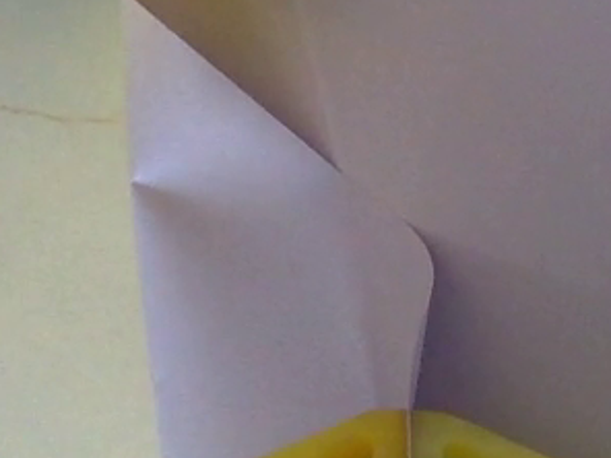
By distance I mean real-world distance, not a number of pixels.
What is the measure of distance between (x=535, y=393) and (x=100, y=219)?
0.070m

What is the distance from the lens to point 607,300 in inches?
3.57

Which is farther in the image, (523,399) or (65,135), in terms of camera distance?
(65,135)

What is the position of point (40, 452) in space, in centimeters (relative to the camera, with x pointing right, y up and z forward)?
(-4.0, -3.4, 13.1)

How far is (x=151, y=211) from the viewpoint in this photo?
0.123 meters

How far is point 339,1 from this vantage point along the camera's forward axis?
0.110m

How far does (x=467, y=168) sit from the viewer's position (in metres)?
0.100

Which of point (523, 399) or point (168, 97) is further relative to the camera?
point (168, 97)

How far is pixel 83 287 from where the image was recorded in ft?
0.423

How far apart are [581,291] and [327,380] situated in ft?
0.115

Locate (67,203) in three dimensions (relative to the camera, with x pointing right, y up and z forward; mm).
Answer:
(-37, 4, 132)

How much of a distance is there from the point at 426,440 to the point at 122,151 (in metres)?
0.068

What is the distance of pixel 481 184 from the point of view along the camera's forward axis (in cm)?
9.9

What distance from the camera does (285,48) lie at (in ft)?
0.372

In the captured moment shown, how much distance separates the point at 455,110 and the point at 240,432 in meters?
0.052

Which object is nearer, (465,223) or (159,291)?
(465,223)

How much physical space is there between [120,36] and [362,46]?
4.2 cm

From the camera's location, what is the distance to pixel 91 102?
130mm

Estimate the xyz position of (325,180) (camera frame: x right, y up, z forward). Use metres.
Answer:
(0.003, 0.007, 0.109)

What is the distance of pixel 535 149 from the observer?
9.5 cm
